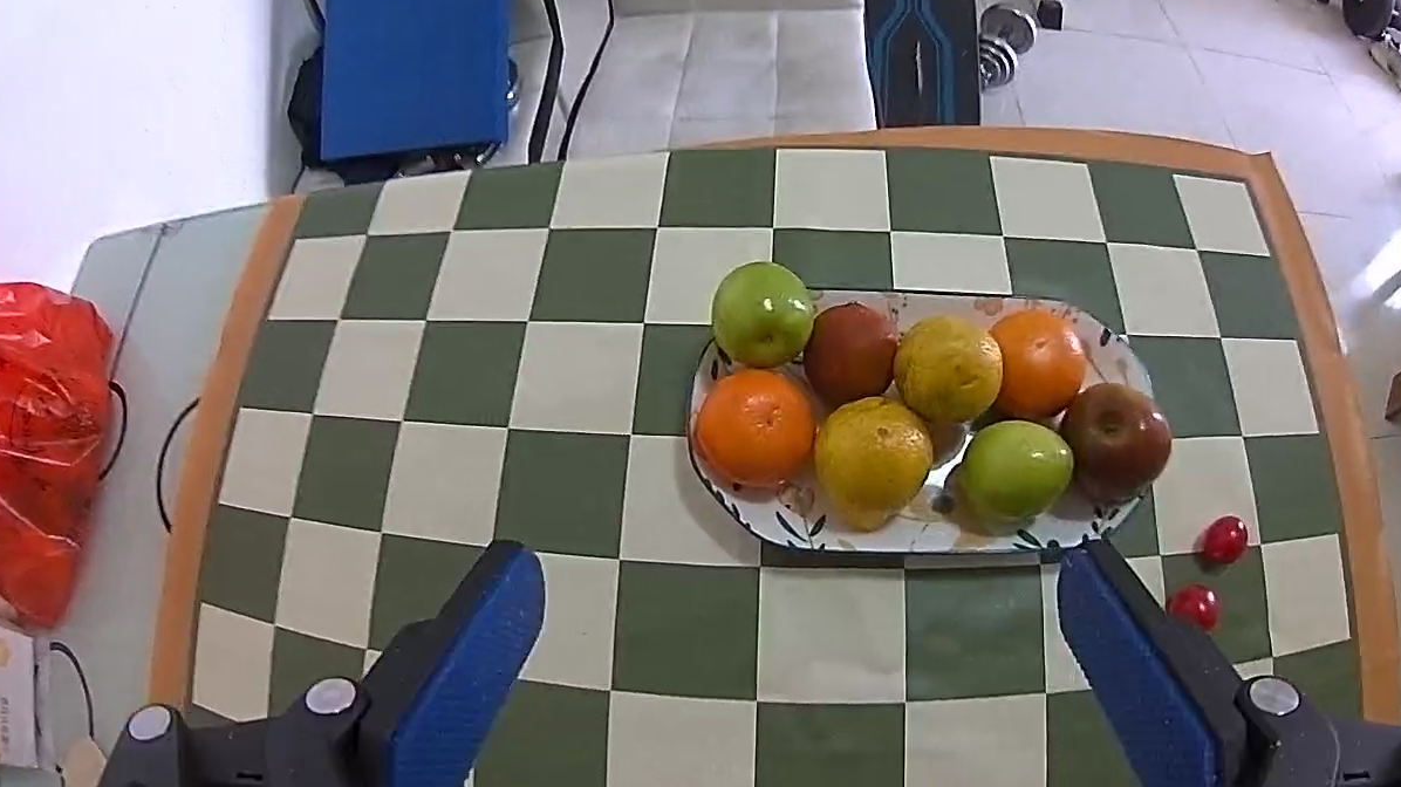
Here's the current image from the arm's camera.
Question: If the robot collected items in top-down order as shown in the photo, which of the orange at (756, 425) or the green fruit at (763, 303) would be collected earlier?
A) the green fruit
B) the orange
Answer: A

Question: Suppose you tipped the photo onto its side so its top edge faced right. Which of the green fruit at (763, 303) or the orange at (756, 425) would sit nearer the right edge?
A) the orange
B) the green fruit
Answer: B

